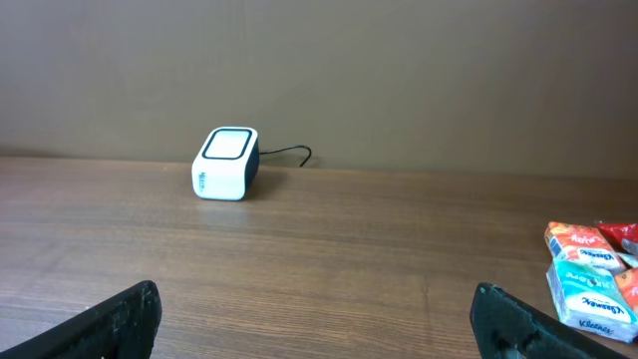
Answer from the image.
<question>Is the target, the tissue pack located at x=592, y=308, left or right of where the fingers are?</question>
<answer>right</answer>
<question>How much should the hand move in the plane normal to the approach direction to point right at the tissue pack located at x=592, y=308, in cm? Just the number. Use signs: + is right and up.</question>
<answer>(24.4, -15.1)</answer>
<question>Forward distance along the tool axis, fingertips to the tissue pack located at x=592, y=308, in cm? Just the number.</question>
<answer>14.1</answer>
